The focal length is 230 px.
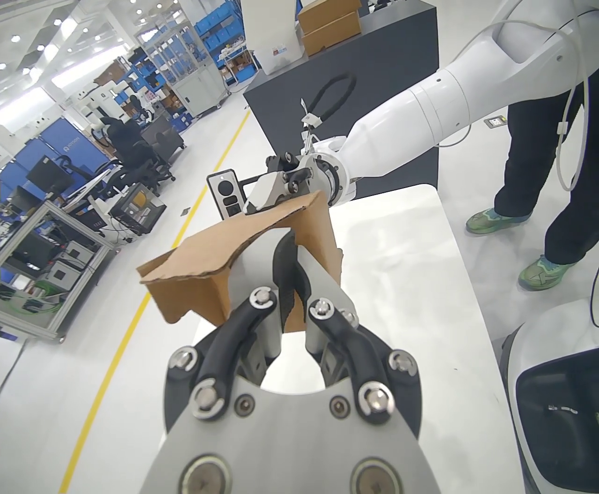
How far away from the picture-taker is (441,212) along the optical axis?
455mm

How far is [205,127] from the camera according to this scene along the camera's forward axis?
451.7 cm

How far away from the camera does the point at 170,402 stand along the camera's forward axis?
2.50 inches

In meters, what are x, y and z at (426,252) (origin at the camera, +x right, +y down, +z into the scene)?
(0.258, 0.006, 0.424)

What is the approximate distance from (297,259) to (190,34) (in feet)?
23.195

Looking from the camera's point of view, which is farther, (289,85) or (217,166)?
(217,166)

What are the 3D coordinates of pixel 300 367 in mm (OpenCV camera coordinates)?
(16, 218, 410)

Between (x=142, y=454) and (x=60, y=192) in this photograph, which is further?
(x=60, y=192)

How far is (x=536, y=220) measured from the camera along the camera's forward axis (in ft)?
3.178

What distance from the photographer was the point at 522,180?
807mm

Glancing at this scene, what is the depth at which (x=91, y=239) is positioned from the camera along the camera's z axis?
2.520 m

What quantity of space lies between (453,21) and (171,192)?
4.493 m

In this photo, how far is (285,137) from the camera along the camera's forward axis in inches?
40.71

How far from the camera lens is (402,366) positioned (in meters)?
0.069

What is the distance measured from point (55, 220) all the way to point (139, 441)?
288.4 centimetres

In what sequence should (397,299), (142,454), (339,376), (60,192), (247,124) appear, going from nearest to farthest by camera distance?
1. (339,376)
2. (397,299)
3. (142,454)
4. (60,192)
5. (247,124)

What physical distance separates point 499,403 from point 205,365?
0.391 metres
